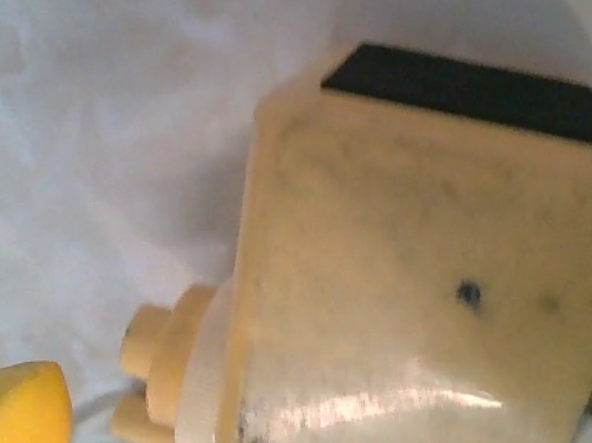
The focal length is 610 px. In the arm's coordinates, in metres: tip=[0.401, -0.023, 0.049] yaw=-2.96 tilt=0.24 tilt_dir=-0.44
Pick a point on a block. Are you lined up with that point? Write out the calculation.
Block: at (451, 327)
Where the gripper would land: (348, 392)
Error right in the picture: about 0.015 m
Error up in the picture: about 0.022 m
Picture right, in the arm's axes = (cos(yaw), sin(yaw)) = (cos(-2.96), sin(-2.96)) = (-0.984, -0.181)
Picture up, in the arm's axes = (-sin(yaw), cos(yaw)) = (0.181, -0.984)
Move = error right * picture right + error up * picture up = 0.015 * (-0.984, -0.181) + 0.022 * (0.181, -0.984) = (-0.011, -0.024) m
Target = tip + move = (0.401, -0.023) + (-0.011, -0.024) = (0.390, -0.047) m
Distance to move = sqrt((-0.011)^2 + (-0.024)^2) = 0.026 m
Lined up (within 0.02 m)? 0.026 >= 0.02, so no
